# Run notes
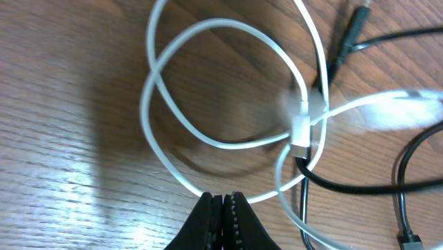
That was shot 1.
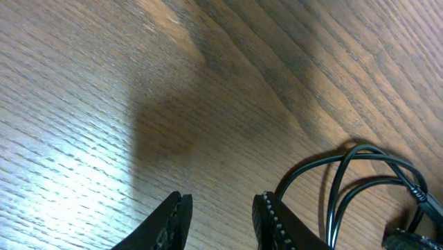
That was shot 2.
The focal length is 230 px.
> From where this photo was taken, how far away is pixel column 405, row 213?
About 6.9 inches from the camera.
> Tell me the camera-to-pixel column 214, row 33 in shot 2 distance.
4.7 inches or so.
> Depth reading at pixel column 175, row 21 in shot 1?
Looks like 4.3 inches.
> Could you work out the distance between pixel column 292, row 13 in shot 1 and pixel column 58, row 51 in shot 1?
Best guess: 4.7 inches.
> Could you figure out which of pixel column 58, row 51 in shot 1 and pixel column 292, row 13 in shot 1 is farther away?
Pixel column 292, row 13 in shot 1 is deeper.
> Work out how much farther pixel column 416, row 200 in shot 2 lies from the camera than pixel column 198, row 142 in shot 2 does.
I'd say 2.0 inches.
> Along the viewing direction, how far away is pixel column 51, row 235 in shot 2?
Roughly 4.3 inches.
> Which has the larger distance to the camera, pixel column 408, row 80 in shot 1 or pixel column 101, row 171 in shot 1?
It's pixel column 408, row 80 in shot 1.
